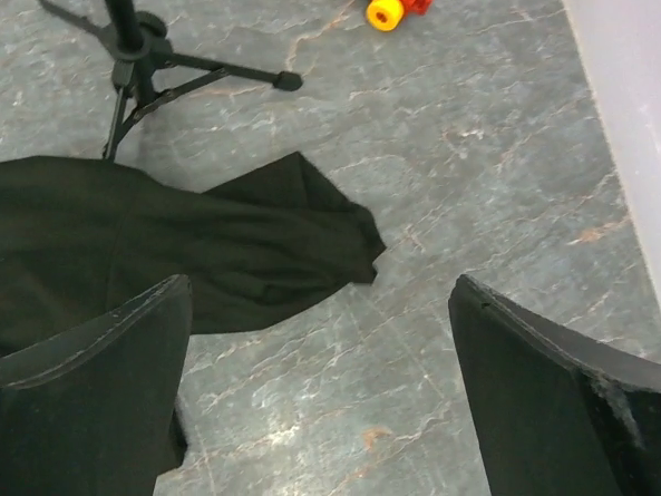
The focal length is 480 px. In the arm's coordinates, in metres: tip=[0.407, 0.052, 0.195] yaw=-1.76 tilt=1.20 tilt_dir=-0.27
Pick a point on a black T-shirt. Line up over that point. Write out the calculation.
Black T-shirt: pixel (7, 248)
Where the gripper would land: (267, 335)
Error right in the picture ≈ -0.154 m
Error up in the picture ≈ 0.044 m
Picture right, in the arm's axes = (cos(yaw), sin(yaw)) = (cos(-1.76), sin(-1.76)) = (-0.188, -0.982)
Picture up, in the arm's axes = (-sin(yaw), cos(yaw)) = (0.982, -0.188)
Move = error right × picture right + error up × picture up = -0.154 × (-0.188, -0.982) + 0.044 × (0.982, -0.188) = (0.072, 0.143) m
Goal = tip + move = (0.407, 0.052) + (0.072, 0.143) = (0.479, 0.195) m
Distance to move = √(0.072² + 0.143²) = 0.160 m
Already lined up (within 0.02 m)? 0.160 ≥ 0.02, so no
